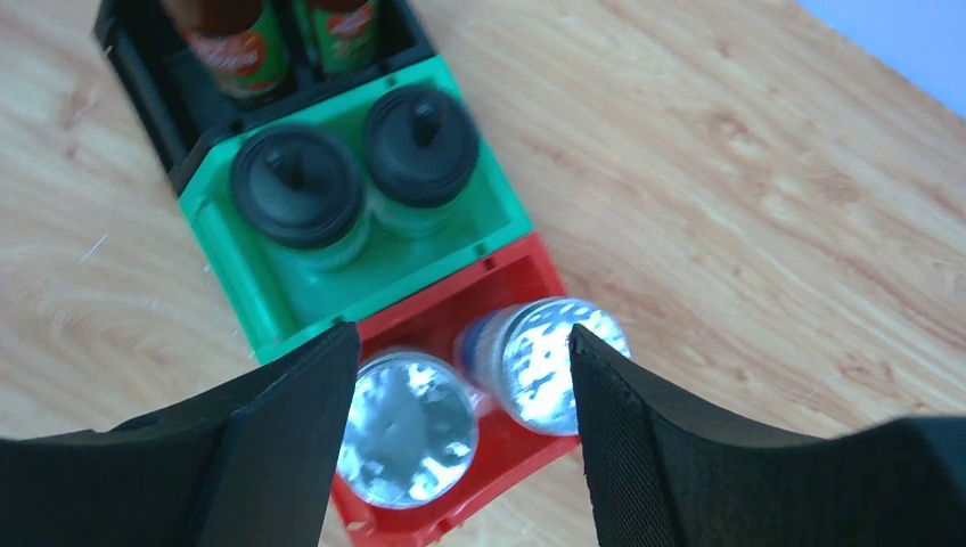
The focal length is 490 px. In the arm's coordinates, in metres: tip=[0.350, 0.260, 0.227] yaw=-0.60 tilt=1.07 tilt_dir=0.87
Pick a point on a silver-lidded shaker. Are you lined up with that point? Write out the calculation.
Silver-lidded shaker: pixel (514, 344)
Where the gripper would land if lowered straight down: (417, 354)
Offset right in the image ~ 0.030 m
Offset up in the image ~ 0.000 m
Image right, in the arm's axes = (cos(yaw), sin(yaw)) = (cos(-0.60), sin(-0.60)) = (0.825, -0.565)
Image up, in the arm's axes = (-sin(yaw), cos(yaw)) = (0.565, 0.825)
Move = offset right * image right + offset up * image up = 0.030 * (0.825, -0.565) + 0.000 * (0.565, 0.825) = (0.025, -0.017) m
Target = tip + move = (0.350, 0.260) + (0.025, -0.017) = (0.375, 0.243) m
Length of the move = sqrt(0.025**2 + (-0.017)**2) = 0.030 m
Lined up (within 0.02 m)? 0.030 >= 0.02, so no
